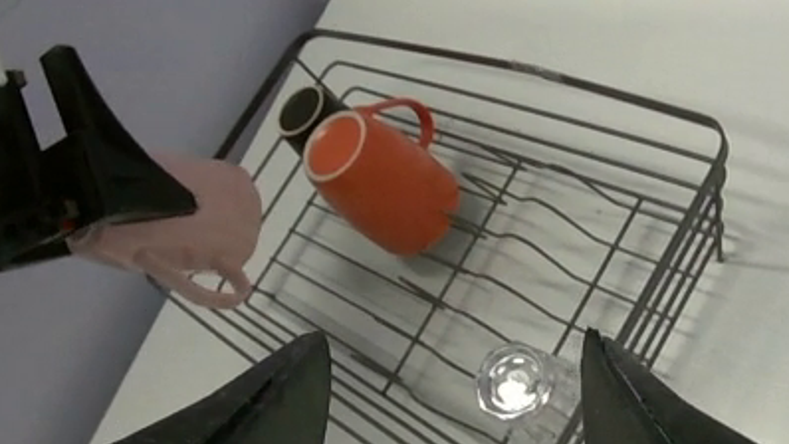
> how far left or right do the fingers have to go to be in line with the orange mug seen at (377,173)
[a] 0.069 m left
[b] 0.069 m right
[a] 0.069 m left
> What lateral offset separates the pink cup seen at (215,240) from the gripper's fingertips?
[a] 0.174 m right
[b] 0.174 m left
[b] 0.174 m left
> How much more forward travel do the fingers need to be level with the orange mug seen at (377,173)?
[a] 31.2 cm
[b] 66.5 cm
[a] 31.2 cm
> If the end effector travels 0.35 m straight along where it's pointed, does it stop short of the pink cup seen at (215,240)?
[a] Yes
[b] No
[b] No
